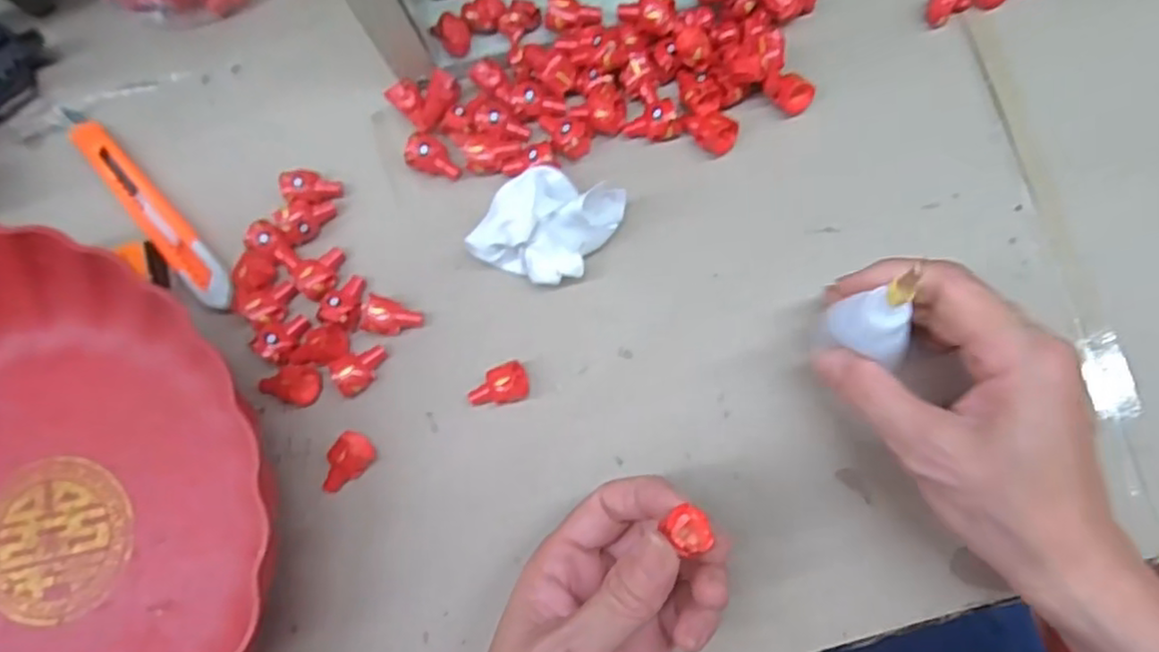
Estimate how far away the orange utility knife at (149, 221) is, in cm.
32.2
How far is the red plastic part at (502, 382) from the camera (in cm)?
30.3
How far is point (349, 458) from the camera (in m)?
0.294
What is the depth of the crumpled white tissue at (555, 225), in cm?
29.8
